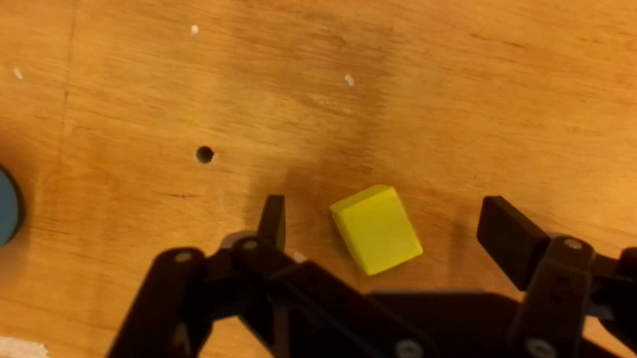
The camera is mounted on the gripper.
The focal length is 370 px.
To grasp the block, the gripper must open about 31 millimeters.
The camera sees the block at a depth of 167 millimeters.
